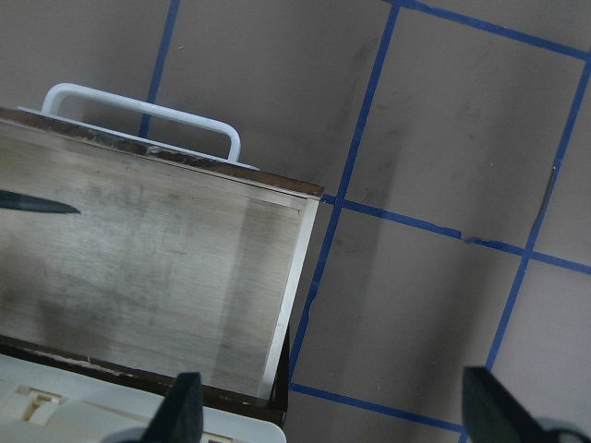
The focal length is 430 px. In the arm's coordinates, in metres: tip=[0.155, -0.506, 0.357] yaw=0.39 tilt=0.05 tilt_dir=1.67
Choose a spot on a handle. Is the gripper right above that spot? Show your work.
Handle: pixel (60, 91)
Going straight down, the gripper lands at: (305, 255)
Error right in the picture ≈ -0.203 m
Error up in the picture ≈ 0.161 m
Picture right, in the arm's axes = (cos(yaw), sin(yaw)) = (cos(0.39), sin(0.39)) = (0.925, 0.380)
Picture up, in the arm's axes = (-sin(yaw), cos(yaw)) = (-0.380, 0.925)
Move = error right · picture right + error up · picture up = -0.203 · (0.925, 0.380) + 0.161 · (-0.380, 0.925) = (-0.249, 0.072) m
Target = tip + move = (0.155, -0.506) + (-0.249, 0.072) = (-0.094, -0.434) m
Distance to move = √((-0.249)² + 0.072²) = 0.259 m
Lined up (within 0.02 m)? 0.259 ≥ 0.02, so no
